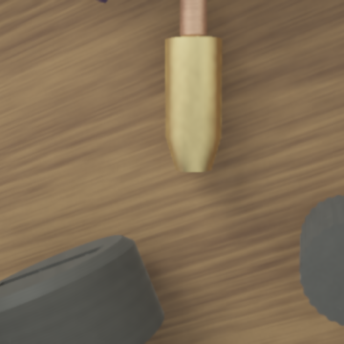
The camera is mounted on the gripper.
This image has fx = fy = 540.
Is point (211, 60) at less than 200 millimeters from the camera?
yes
Is the plug near (193, 91) at less than 50 millimeters from the camera?
no
Is point (300, 1) at less than 50 millimeters from the camera?
no
Is point (293, 196) at less than 300 millimeters from the camera?
yes
Is point (287, 195) at less than 200 millimeters from the camera?
yes
Is point (105, 13) at less than 270 millimeters from the camera?
yes
